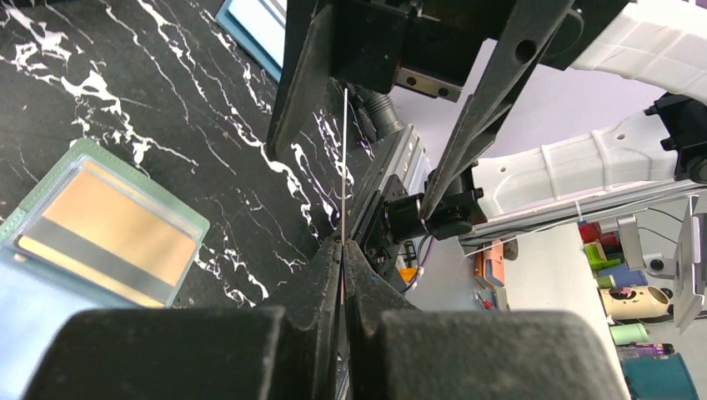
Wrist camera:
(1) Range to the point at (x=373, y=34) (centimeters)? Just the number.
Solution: 19.2
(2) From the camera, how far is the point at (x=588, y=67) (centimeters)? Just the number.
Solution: 26.8
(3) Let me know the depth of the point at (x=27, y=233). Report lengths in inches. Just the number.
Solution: 7.4
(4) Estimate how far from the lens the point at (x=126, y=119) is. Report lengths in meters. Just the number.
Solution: 0.260
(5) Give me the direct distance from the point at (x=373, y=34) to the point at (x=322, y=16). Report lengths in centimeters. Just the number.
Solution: 3.9
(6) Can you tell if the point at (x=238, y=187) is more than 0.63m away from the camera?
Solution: no
